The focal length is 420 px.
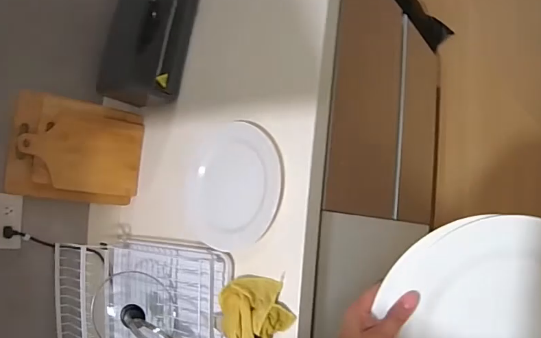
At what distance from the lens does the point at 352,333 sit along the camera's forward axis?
0.36 meters

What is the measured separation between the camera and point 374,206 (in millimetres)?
985

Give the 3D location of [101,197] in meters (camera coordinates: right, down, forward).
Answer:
(-0.413, 0.059, 0.968)

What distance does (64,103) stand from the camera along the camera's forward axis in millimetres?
884

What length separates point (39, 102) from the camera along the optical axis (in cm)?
85.9

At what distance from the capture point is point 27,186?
850 millimetres

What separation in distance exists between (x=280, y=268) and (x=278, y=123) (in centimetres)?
26.2

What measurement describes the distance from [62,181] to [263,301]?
545 mm

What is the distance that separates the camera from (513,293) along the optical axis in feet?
1.09

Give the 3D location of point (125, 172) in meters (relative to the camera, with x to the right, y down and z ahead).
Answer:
(-0.355, 0.003, 0.987)

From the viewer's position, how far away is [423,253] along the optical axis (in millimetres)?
376

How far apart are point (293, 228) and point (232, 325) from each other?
20.5 cm

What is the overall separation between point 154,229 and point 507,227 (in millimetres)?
790

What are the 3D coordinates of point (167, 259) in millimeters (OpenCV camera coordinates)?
(-236, 197, 915)

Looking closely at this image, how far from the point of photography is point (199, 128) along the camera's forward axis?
909 mm

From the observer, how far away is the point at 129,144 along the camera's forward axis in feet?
3.30
